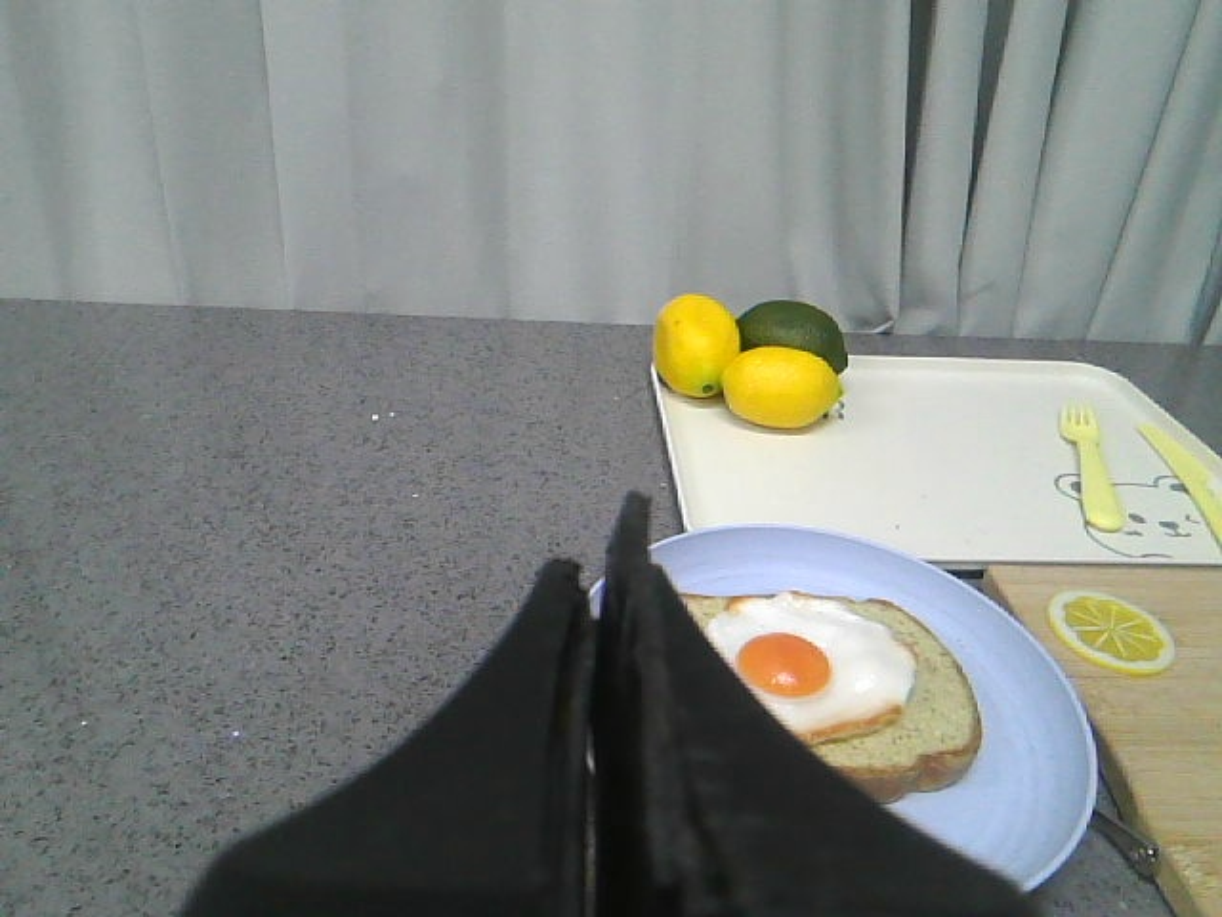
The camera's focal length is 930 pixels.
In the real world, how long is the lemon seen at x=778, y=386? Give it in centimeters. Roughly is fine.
In the real world, the longest dimension of the lemon seen at x=778, y=386 is about 8 cm.

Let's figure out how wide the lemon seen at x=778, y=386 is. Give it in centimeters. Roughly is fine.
To fit around the lemon seen at x=778, y=386, the fingers should spread 5 cm.

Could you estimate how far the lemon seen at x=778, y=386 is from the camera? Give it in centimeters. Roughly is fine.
From where the picture was taken, the lemon seen at x=778, y=386 is about 64 cm away.

